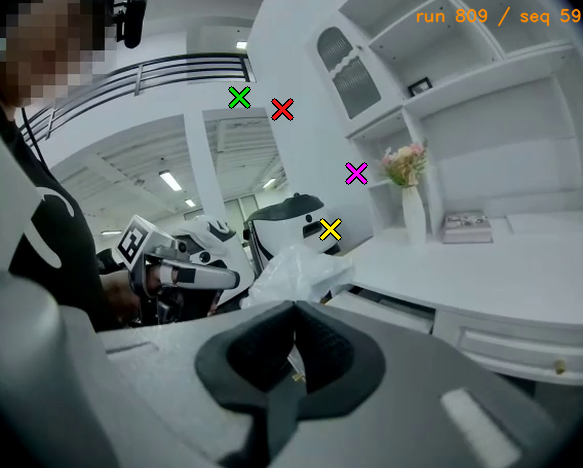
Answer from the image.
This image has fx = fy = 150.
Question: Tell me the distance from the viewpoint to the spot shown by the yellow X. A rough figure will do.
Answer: approximately 113 cm

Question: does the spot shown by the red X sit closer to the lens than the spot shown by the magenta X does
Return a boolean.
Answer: false

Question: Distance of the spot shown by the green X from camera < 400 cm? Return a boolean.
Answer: true

